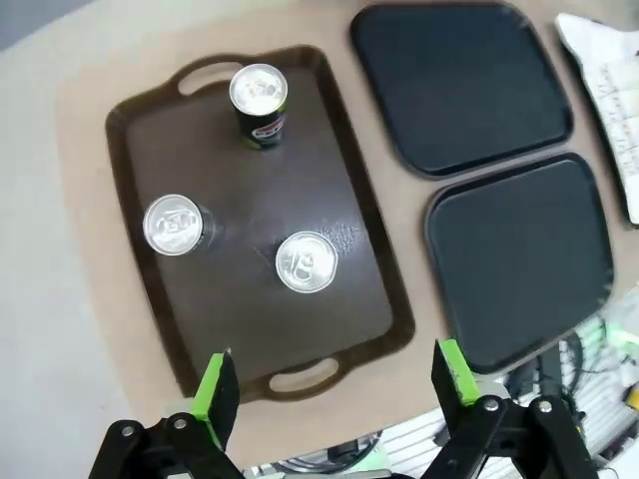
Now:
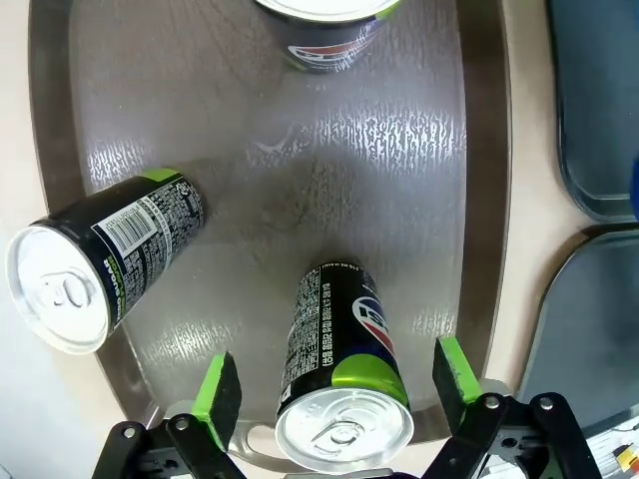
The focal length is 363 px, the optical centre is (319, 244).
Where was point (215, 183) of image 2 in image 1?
[225, 212]
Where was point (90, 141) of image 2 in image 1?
[151, 202]
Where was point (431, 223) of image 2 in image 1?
[339, 207]
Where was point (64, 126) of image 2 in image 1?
[134, 195]
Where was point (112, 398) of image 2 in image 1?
[164, 391]
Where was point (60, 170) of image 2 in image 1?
[134, 219]
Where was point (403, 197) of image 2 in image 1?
[321, 198]
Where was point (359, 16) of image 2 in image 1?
[272, 111]
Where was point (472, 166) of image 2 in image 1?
[351, 173]
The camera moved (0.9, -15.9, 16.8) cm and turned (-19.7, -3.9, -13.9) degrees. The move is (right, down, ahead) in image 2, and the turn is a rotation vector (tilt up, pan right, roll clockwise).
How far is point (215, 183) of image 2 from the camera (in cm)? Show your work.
Match in image 1: (225, 212)
Lens distortion: small
Without the rotation = (225, 212) rotated by (19.7, 3.9, 13.9) degrees = (270, 58)
Disparity in y = 58 - 183 = -125 px
Pixels from centre = 58 - 244 = -186 px
Depth = (focal length × move down - pixels from centre × move ahead) / disparity = (363 × (-15.9) - (-186) × 16.8) / (-125) = (-5771.7 - (-3124.8)) / (-125) = -2646.9 / (-125) = 21.2 cm
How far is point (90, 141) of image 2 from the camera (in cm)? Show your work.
Match in image 1: (151, 202)
Lens distortion: too large to triangulate
Depth ≈ 19.9 cm
